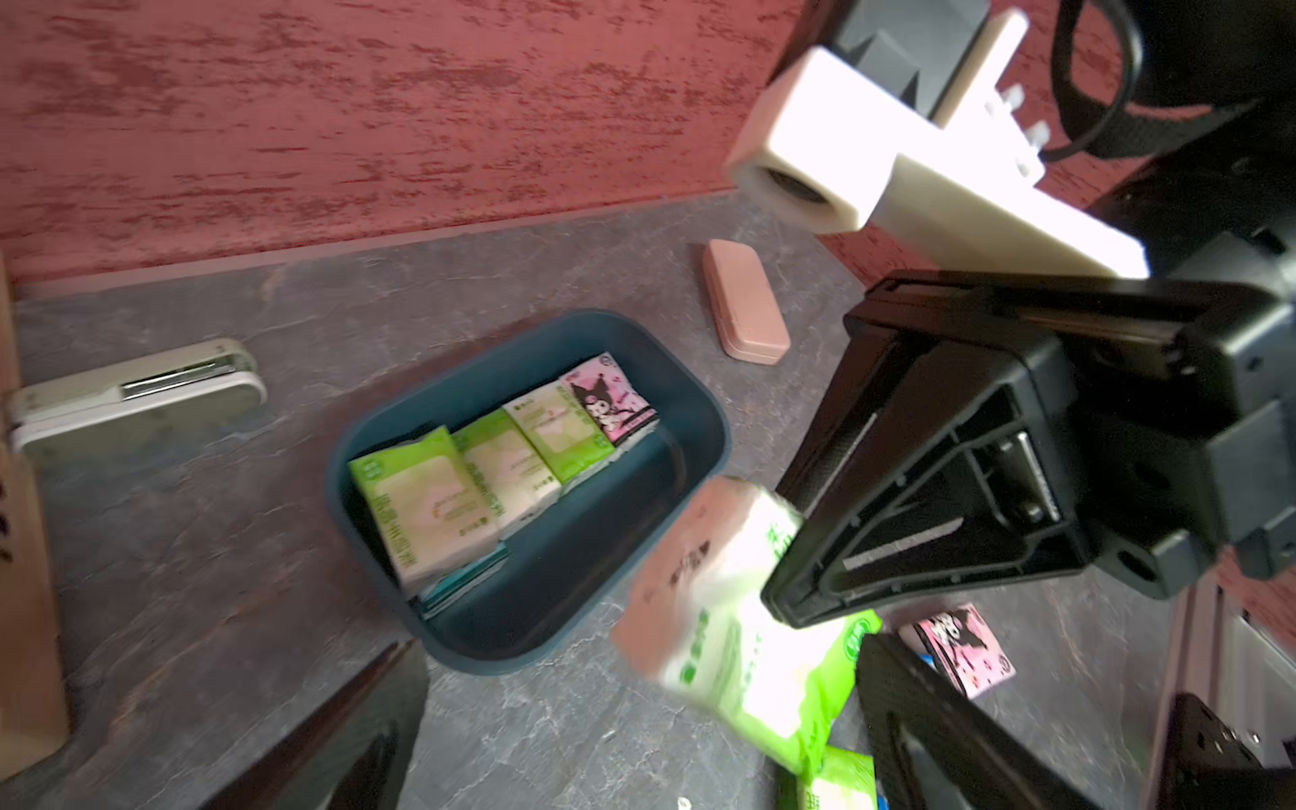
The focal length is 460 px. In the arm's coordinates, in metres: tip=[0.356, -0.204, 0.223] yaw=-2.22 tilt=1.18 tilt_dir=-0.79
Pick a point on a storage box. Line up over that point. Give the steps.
Storage box: at (560, 574)
Where the gripper would land: (524, 747)
Error right in the image ≈ 0.009 m
Error up in the image ≈ 0.089 m
Image right, in the arm's axes = (cos(yaw), sin(yaw)) = (cos(-2.22), sin(-2.22)) = (-0.605, -0.797)
Image up, in the arm's axes = (-sin(yaw), cos(yaw)) = (0.797, -0.605)
Move = error right · image right + error up · image up = 0.009 · (-0.605, -0.797) + 0.089 · (0.797, -0.605) = (0.065, -0.061) m
New position = tip + move = (0.356, -0.204) + (0.065, -0.061) = (0.421, -0.265) m
Length of the move = √(0.065² + (-0.061)²) = 0.089 m
Lined up before the move (within 0.02 m)? 0.089 ≥ 0.02, so no
